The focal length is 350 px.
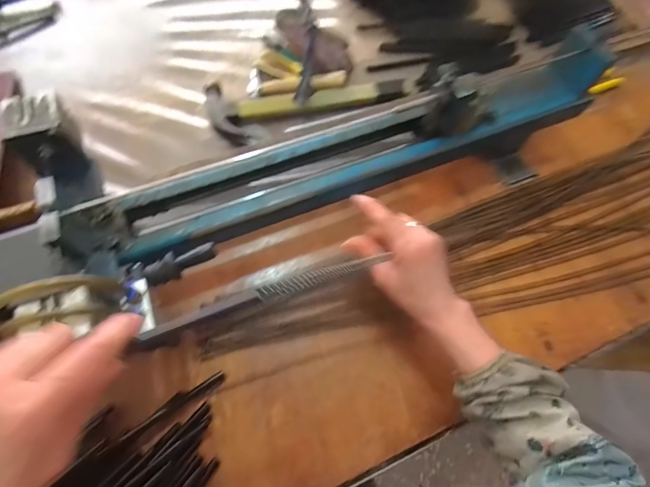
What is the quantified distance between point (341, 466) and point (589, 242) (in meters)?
0.453

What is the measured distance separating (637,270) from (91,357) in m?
0.619

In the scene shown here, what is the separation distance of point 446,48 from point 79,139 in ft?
2.074

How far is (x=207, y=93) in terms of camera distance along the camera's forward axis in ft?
1.818

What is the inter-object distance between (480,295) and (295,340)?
251 millimetres

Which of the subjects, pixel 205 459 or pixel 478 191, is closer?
pixel 205 459

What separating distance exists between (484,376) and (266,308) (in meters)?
0.252

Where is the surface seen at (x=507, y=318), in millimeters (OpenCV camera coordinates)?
(238, 98, 451)

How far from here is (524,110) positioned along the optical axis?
483mm

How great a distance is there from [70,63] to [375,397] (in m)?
0.813

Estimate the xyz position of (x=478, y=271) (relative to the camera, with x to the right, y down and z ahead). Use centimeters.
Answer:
(20.9, 3.9, 47.5)

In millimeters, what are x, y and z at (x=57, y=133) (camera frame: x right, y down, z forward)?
(-263, -108, 341)

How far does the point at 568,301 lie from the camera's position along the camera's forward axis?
0.454m

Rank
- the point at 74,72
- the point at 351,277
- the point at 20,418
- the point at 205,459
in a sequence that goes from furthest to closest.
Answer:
the point at 74,72 > the point at 351,277 > the point at 205,459 > the point at 20,418

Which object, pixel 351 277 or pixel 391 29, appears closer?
pixel 351 277

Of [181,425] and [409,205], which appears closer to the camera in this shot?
[181,425]

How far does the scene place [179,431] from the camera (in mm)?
364

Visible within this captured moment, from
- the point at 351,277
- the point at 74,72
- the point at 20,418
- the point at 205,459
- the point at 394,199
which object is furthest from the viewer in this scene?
the point at 74,72

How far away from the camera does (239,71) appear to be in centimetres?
64.1

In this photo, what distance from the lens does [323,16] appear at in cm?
69.9

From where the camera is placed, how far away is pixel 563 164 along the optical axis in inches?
21.55

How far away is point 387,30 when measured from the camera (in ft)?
2.235

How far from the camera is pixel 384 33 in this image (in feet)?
2.219
